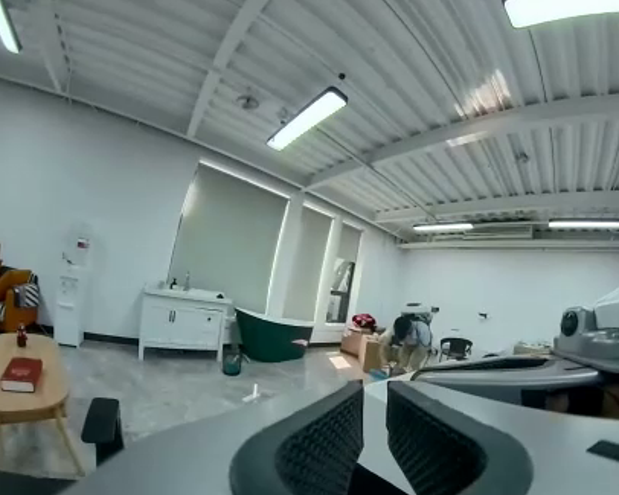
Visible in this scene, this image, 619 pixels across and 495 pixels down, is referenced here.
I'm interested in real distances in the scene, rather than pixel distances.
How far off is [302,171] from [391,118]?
75.66 inches

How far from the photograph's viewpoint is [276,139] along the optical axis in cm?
249.3

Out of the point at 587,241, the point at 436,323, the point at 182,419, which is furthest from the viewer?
the point at 436,323

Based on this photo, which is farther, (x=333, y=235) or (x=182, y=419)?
(x=333, y=235)

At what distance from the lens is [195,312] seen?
2707 millimetres

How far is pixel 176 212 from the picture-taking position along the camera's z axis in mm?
3147

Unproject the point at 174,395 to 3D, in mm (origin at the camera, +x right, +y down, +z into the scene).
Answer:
(-1279, 1251, 1787)

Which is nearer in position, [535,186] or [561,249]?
[535,186]

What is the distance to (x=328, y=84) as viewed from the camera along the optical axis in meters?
1.95

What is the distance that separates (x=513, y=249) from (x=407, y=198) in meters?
2.44

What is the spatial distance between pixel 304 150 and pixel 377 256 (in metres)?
2.95

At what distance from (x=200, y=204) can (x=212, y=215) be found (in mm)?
229

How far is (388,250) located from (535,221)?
323.6 cm

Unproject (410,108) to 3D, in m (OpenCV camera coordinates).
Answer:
(0.896, -1.377, 1.927)

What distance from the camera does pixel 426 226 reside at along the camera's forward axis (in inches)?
152.95

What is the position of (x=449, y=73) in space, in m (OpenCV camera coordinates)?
(0.991, -1.430, 1.388)

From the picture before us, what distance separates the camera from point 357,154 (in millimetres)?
2945

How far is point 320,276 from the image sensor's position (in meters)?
4.47

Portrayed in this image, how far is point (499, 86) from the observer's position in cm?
126.3

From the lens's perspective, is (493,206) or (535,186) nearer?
(535,186)

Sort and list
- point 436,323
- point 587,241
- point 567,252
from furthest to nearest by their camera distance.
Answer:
point 436,323, point 567,252, point 587,241

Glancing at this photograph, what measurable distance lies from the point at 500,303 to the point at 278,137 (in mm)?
4668

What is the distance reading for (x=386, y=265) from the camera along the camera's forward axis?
5.20m
